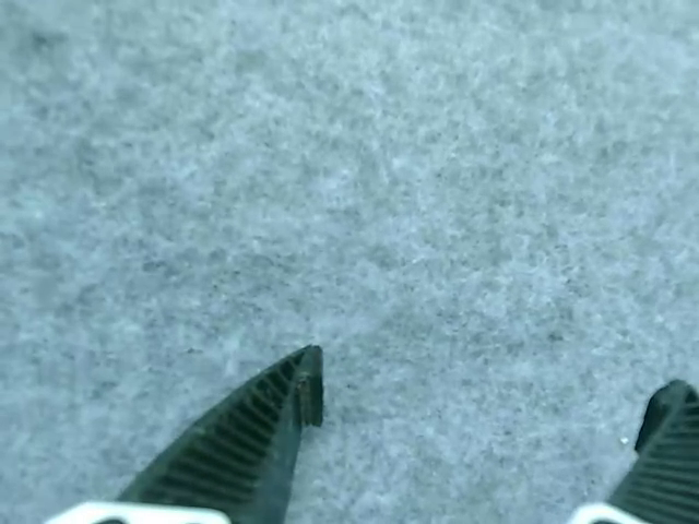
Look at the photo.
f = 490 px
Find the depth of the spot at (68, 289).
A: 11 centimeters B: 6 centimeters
A
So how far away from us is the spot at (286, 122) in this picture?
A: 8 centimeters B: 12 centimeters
B
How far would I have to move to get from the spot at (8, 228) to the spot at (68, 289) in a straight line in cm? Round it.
2 centimeters
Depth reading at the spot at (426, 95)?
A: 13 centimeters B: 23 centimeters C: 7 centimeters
A
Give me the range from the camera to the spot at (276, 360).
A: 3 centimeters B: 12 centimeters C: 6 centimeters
B
